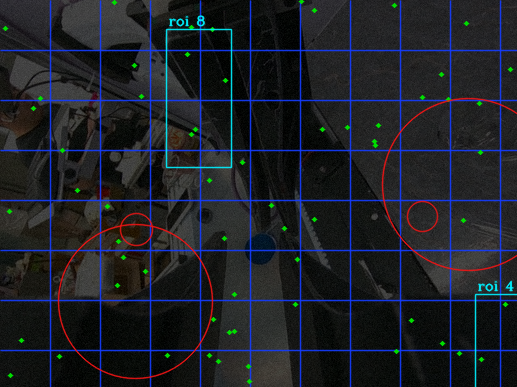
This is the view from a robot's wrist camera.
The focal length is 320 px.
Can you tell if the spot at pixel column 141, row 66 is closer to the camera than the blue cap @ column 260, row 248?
No.
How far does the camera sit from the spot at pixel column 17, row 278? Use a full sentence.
The spot at pixel column 17, row 278 appears at a camera distance of 4163 mm.
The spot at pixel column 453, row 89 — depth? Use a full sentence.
Measured from the camera, the spot at pixel column 453, row 89 is 423 mm away.
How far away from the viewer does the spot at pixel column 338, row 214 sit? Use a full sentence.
The spot at pixel column 338, row 214 appears at a camera distance of 508 mm.
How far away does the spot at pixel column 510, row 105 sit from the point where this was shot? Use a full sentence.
The depth at the spot at pixel column 510, row 105 is 363 mm.
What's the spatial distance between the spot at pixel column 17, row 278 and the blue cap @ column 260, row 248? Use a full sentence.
The distance from the spot at pixel column 17, row 278 to the blue cap @ column 260, row 248 is 5257 mm.
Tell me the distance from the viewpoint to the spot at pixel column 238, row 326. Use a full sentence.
The spot at pixel column 238, row 326 is at a depth of 607 mm.
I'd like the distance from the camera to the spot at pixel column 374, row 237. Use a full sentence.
The spot at pixel column 374, row 237 sits 447 mm from the camera.
